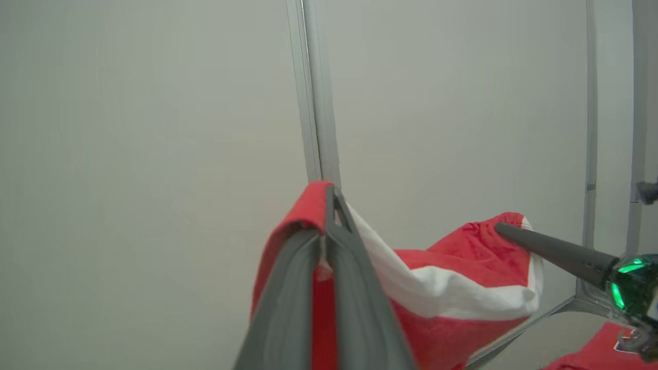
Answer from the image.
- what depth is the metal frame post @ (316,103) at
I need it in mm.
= 483
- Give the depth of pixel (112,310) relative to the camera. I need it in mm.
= 381
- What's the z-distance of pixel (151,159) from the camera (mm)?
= 388
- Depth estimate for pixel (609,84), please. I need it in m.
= 0.711
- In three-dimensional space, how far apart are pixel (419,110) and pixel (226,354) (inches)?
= 24.5
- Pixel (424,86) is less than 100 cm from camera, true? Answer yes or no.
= yes
